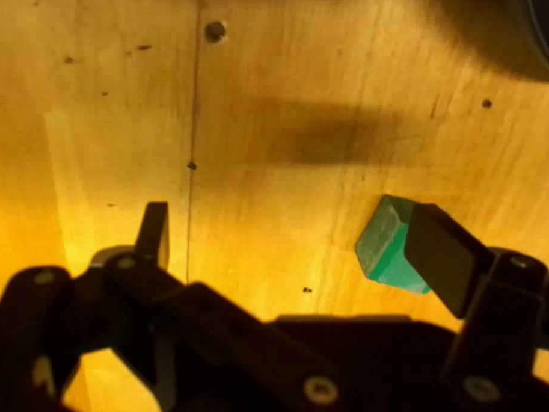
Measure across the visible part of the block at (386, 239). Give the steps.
True span ≈ 4.9 cm
Endpoints: (380, 203), (396, 287)
Span in the image = √((396 - 380)² + (287 - 203)²) = 86 px
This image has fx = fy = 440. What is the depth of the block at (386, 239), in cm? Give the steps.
Distance from the camera = focal length · true span / span in the image = 440 · 4.9 / 86 = 25.1 cm
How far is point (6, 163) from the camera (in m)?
0.264
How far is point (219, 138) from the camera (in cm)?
24.7
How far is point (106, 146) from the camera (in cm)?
25.3
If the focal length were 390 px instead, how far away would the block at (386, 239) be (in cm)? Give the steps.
Distance from the camera = focal length · true span / span in the image = 390 · 4.9 / 86 = 22.2 cm
